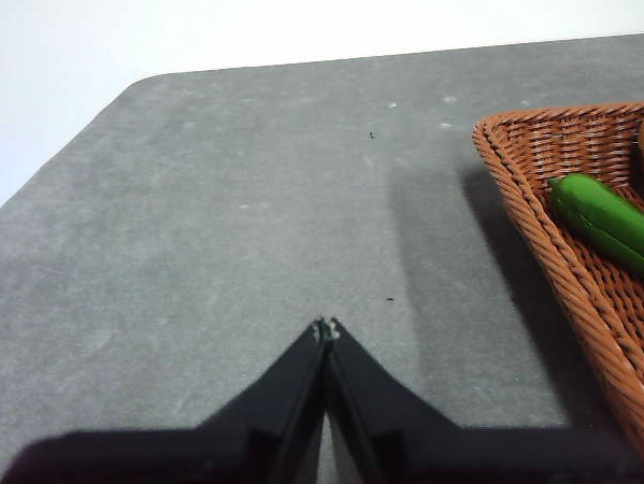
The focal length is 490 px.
| measured depth of the point at [206, 309] | 312 millimetres |
| the point at [271, 444] camera range | 67 millimetres |
| farther of the point at [576, 359] and the point at [48, 284] | the point at [48, 284] |
| more distant of the point at [430, 219] / the point at [610, 381] | the point at [430, 219] |
